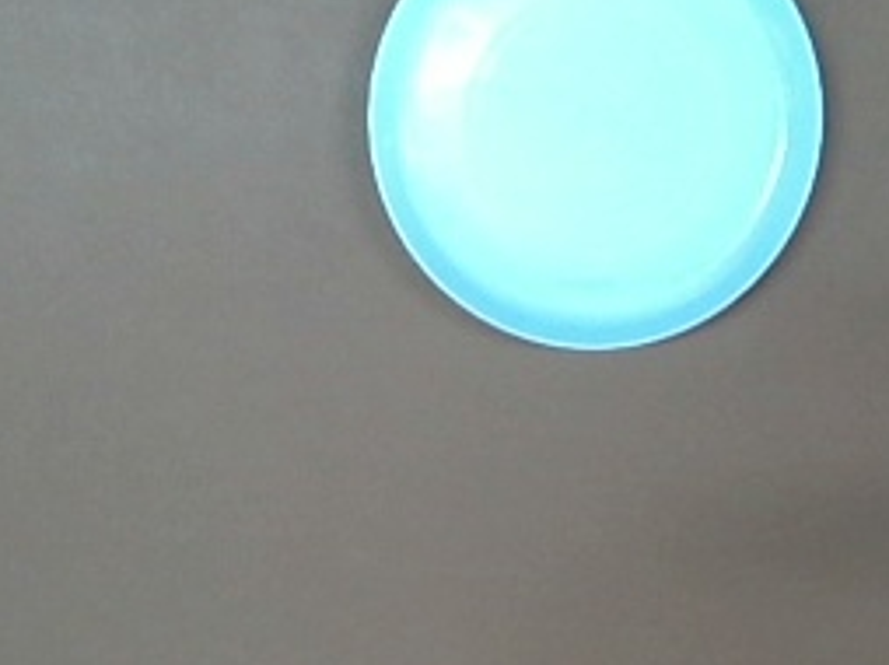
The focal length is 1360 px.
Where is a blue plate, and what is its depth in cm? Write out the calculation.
Pixel: (593, 71)
Edge pixels: (372, 117), (820, 117)
Span in pixels = 820 − 372 = 448 px
Real span ≈ 18.5 cm
Depth = focal length × real span ÷ span in pixels = 1360 × 18.5 ÷ 448 = 56.2 cm
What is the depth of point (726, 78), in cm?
55.9
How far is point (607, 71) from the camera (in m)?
0.561
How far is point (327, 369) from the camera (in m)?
0.598
